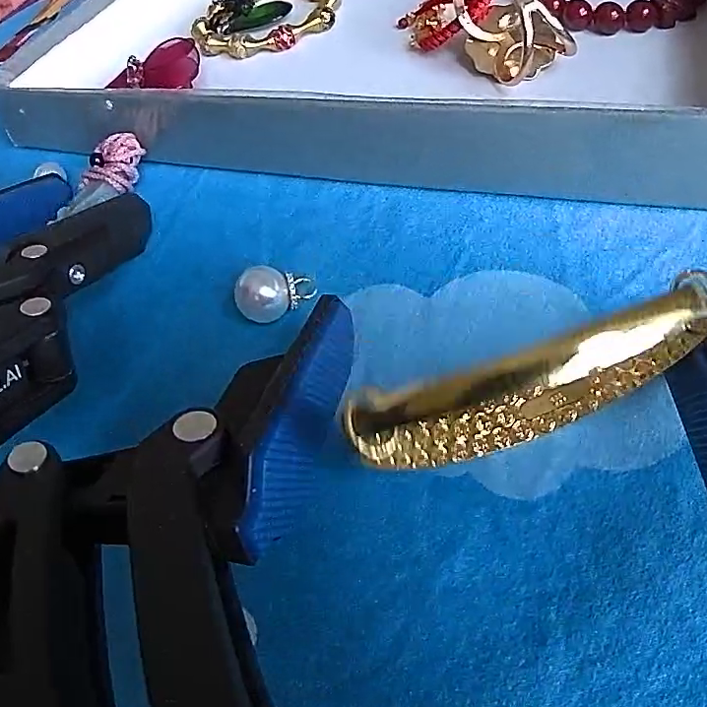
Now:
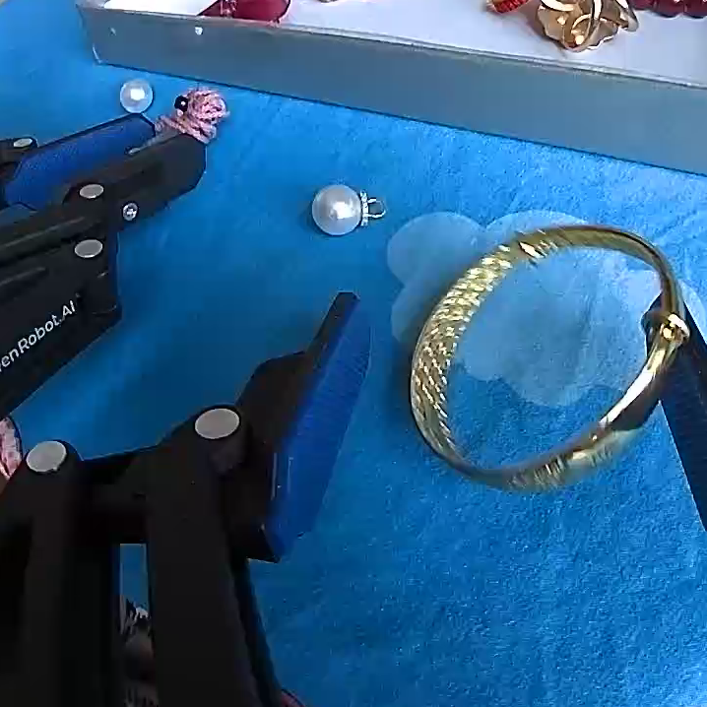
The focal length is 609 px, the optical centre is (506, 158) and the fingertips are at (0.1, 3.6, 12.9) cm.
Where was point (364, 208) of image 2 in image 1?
[291, 290]
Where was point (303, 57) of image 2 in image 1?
[218, 123]
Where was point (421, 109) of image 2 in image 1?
[348, 168]
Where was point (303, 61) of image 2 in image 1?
[218, 127]
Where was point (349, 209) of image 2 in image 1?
[274, 292]
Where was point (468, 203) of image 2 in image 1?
[407, 271]
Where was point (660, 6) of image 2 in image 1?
[598, 24]
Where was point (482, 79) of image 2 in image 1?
[412, 127]
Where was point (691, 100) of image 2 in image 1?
[647, 125]
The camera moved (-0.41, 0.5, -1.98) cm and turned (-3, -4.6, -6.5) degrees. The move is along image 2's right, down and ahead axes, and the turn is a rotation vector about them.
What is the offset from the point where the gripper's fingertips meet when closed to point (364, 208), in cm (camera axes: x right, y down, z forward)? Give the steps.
Match in image 1: (291, 290)
Lens distortion: too large to triangulate
Estimated depth ≈ 15.9 cm
Right of the camera = (x - centre x) * depth / focal length = (364 - 506) * 15.9 / 609 = -3.7 cm
Down from the camera = (y - centre y) * depth / focal length = (208 - 158) * 15.9 / 609 = 1.3 cm
From the fingertips = (right, down, depth) - fingertips = (-3.7, 1.3, 15.9) - (0.1, 3.6, 12.9) = (-3.8, -2.3, 3.0) cm
Between the fingers? no
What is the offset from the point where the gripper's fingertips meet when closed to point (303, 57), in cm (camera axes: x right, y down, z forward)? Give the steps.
Match in image 1: (218, 123)
Lens distortion: too large to triangulate
Estimated depth ≈ 19.0 cm
Right of the camera ≈ -6.7 cm
Down from the camera ≈ -3.3 cm
From the fingertips = (right, down, depth) - fingertips = (-6.7, -3.3, 19.0) - (0.1, 3.6, 12.9) = (-6.8, -6.9, 6.1) cm
Between the fingers? no
